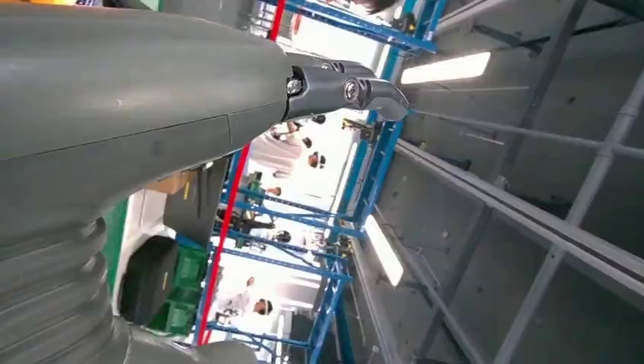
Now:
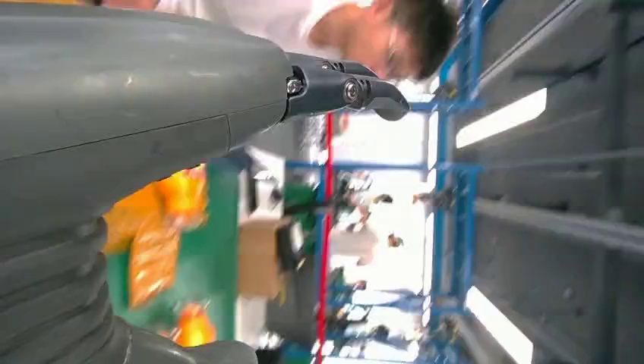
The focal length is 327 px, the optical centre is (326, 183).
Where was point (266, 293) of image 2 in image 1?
[166, 189]
